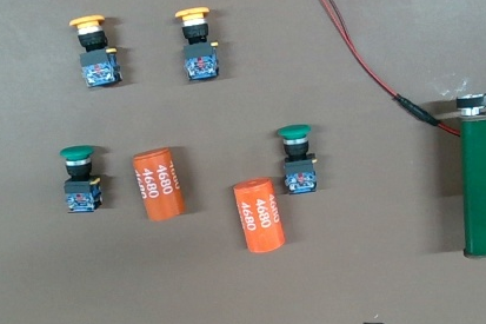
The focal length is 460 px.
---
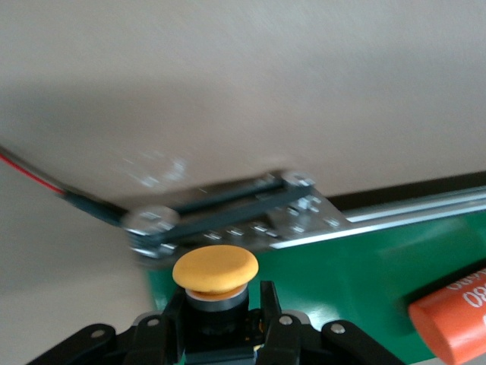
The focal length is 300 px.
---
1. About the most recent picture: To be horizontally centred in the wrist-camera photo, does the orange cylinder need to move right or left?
left
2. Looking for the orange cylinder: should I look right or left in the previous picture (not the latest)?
left
